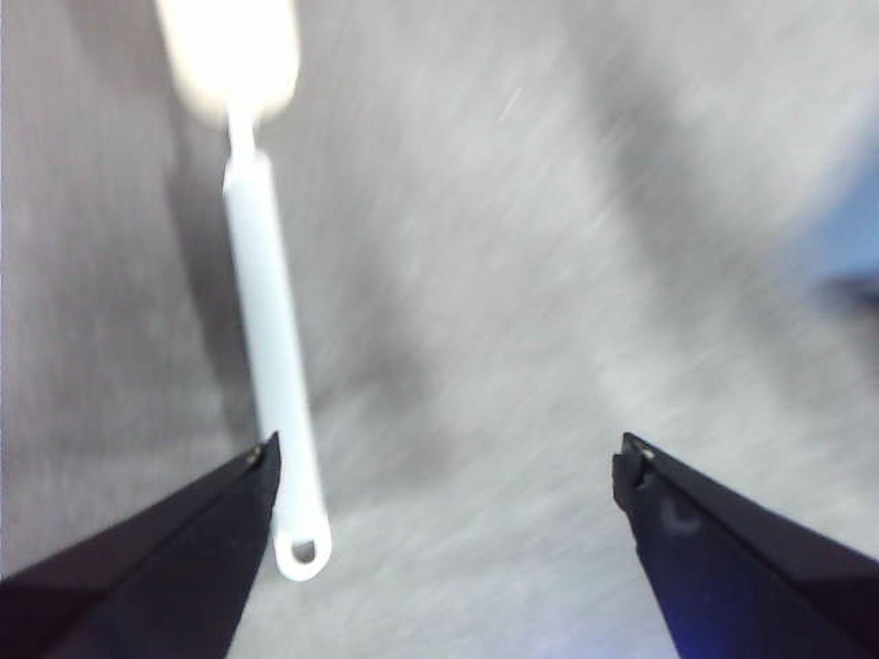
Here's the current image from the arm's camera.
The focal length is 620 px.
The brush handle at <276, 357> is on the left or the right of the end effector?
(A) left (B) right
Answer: A
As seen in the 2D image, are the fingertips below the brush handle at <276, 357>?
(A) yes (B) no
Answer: A
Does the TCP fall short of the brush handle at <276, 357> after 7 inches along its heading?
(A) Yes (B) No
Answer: B
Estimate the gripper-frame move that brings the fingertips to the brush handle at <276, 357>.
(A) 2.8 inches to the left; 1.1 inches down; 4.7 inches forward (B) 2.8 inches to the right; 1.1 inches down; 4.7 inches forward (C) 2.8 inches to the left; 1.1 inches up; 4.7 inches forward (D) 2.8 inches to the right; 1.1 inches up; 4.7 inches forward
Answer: A
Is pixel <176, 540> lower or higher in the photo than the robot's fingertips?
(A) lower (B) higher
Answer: A
